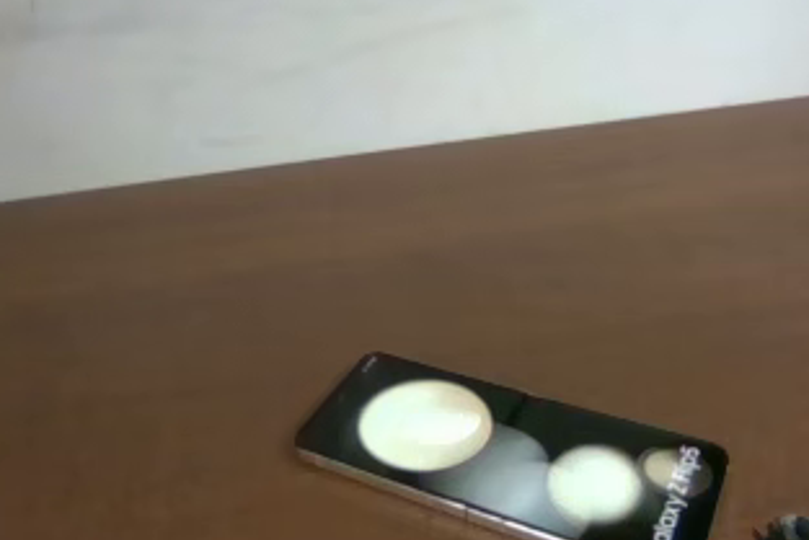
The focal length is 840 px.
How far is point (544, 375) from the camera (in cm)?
38.8
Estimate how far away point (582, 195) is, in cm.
53.9
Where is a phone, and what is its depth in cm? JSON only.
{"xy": [575, 479], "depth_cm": 32.2}
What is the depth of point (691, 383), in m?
0.373
